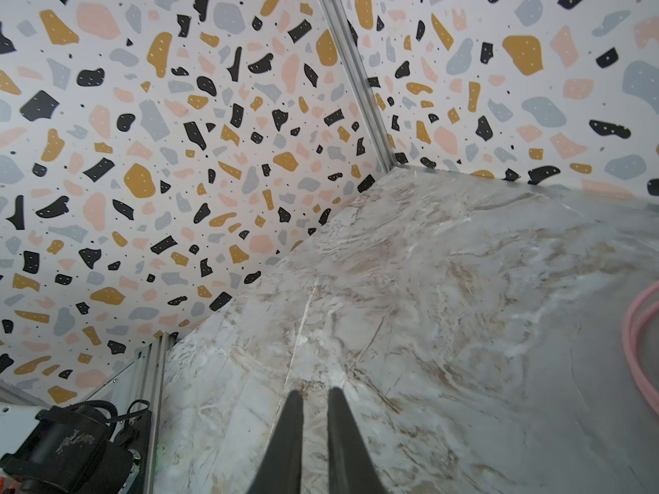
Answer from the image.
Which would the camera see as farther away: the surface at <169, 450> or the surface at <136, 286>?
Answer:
surface at <136, 286>
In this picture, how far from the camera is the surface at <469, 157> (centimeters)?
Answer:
57.4
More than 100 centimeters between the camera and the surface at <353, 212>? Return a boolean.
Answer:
False
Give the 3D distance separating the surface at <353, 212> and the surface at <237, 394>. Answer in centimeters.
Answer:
43.1
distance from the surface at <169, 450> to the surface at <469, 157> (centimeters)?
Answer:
71.9
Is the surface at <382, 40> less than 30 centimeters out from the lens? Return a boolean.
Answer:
False
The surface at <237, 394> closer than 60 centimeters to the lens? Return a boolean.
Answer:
True
